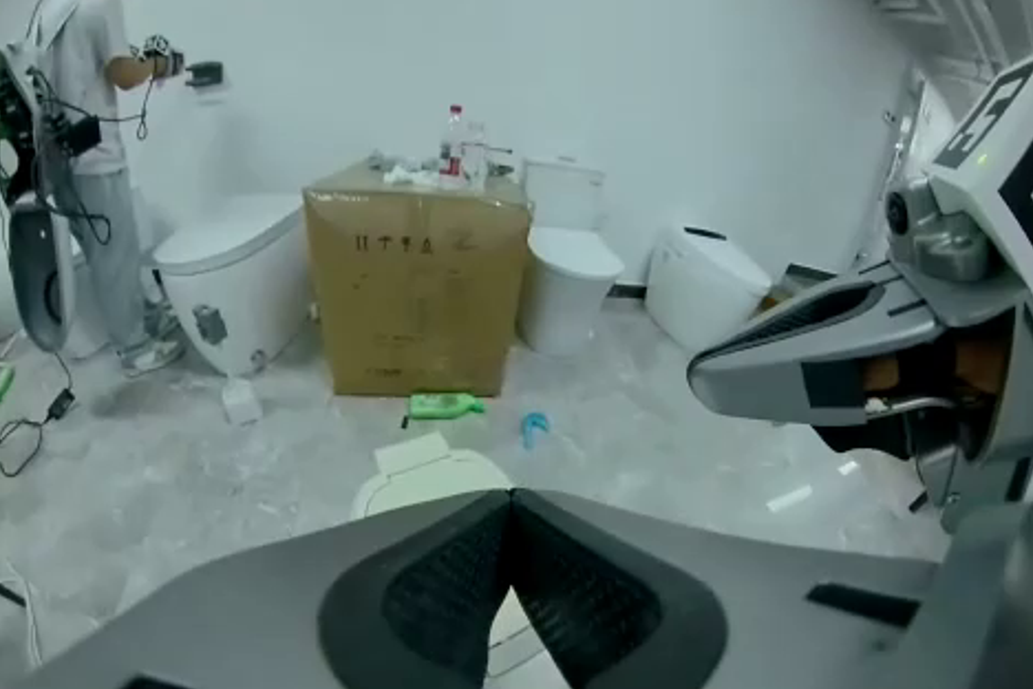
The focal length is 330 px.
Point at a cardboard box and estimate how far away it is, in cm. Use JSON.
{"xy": [418, 279], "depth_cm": 83.4}
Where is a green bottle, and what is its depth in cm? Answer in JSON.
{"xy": [446, 407], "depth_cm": 103.7}
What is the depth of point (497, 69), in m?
1.255
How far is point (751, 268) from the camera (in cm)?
142.4
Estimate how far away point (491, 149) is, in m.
1.340
